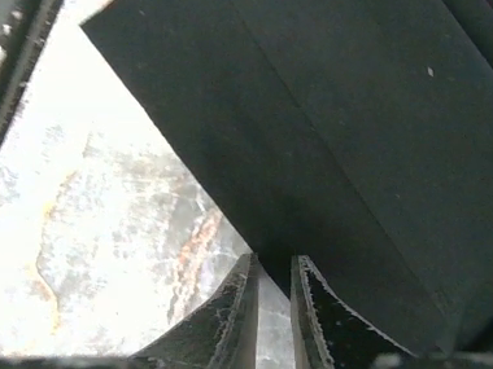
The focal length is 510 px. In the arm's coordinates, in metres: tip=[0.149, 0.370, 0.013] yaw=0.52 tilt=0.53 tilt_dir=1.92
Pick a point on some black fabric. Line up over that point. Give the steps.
Black fabric: pixel (378, 108)
Where the gripper would land: (274, 265)
Gap right in the picture ≈ 0.027 m
Gap up in the picture ≈ 0.047 m
Picture right, in the arm's axes = (cos(yaw), sin(yaw)) = (cos(0.52), sin(0.52)) = (0.868, 0.497)
Picture up, in the arm's axes = (-sin(yaw), cos(yaw)) = (-0.497, 0.868)
Move = gap right × picture right + gap up × picture up = 0.027 × (0.868, 0.497) + 0.047 × (-0.497, 0.868) = (0.000, 0.054) m
Goal = tip + move = (0.149, 0.370) + (0.000, 0.054) = (0.149, 0.424) m
Length of the move = √(0.000² + 0.054²) = 0.054 m
Lined up to begin with (within 0.02 m)? 0.054 ≥ 0.02, so no
